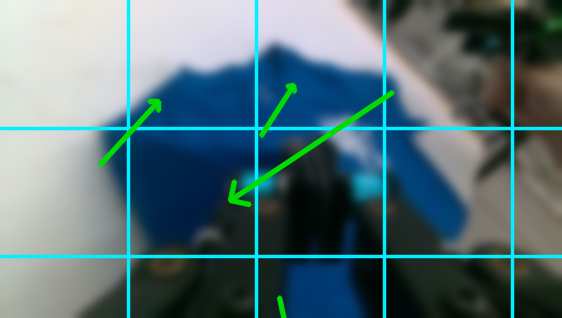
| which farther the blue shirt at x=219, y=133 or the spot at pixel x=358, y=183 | The blue shirt at x=219, y=133 |
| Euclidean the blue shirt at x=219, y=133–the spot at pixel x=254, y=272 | 0.184 m |
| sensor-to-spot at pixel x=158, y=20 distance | 0.270 m |
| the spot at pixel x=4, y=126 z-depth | 0.161 m |
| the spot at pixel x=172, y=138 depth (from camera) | 0.200 m |
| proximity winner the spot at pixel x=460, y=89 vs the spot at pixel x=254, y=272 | The spot at pixel x=254, y=272 |
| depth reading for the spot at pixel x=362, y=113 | 0.351 m |
